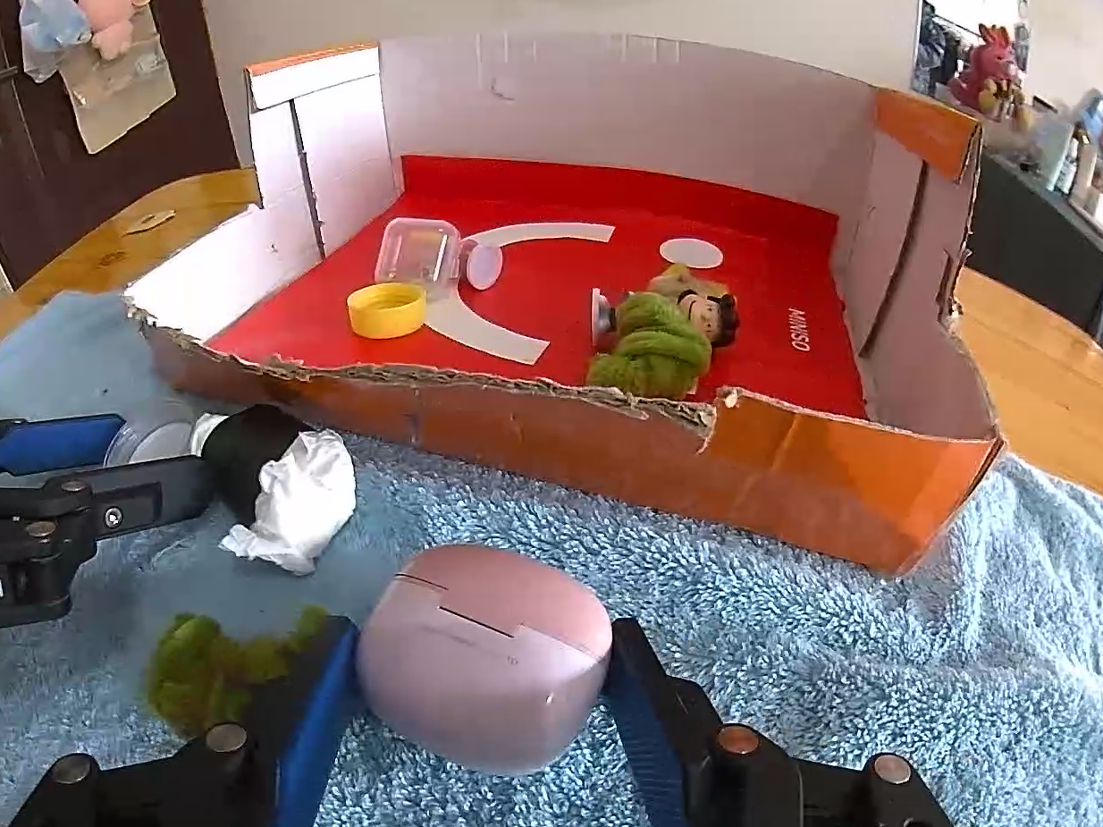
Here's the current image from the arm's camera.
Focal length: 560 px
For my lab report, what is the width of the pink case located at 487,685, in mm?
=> roughly 48 mm
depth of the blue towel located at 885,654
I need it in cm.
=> roughly 10.9 cm
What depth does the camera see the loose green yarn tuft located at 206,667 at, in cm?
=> roughly 11.3 cm
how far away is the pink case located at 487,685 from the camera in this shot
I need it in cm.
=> roughly 9.6 cm
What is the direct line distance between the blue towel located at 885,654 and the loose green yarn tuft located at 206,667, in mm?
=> roughly 167 mm
